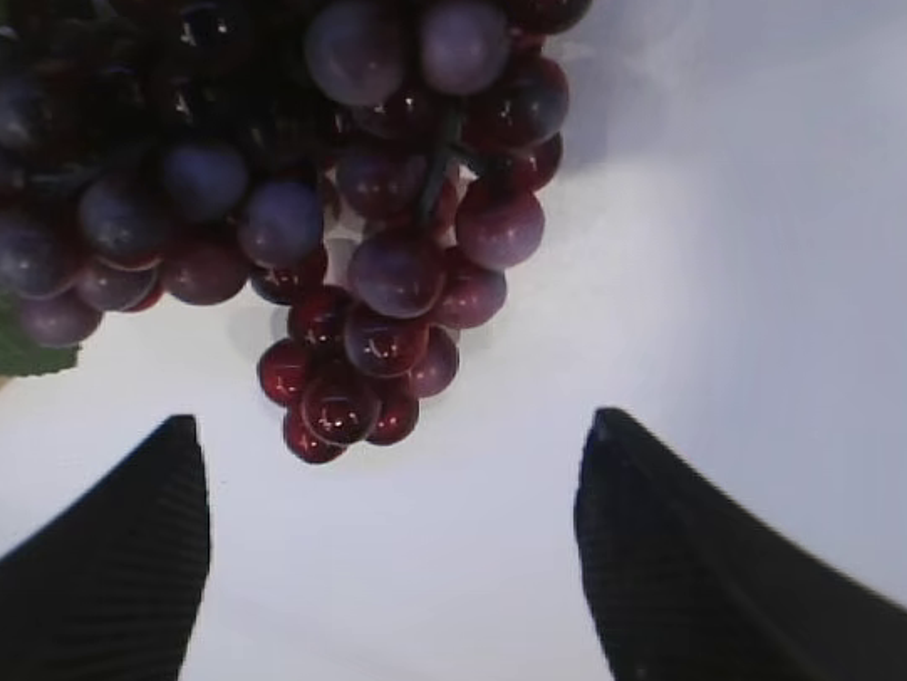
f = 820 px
For the gripper to line up with the grape at pixel (310, 143), what vertical move in the tool frame is needed in metres?
up: 0.025
How far does the grape at pixel (310, 143) lie from the point of view of this shot in metres? Number only.
0.170
How much lateral travel brings the tool tip in line with the grape at pixel (310, 143) in metres?
left: 0.014
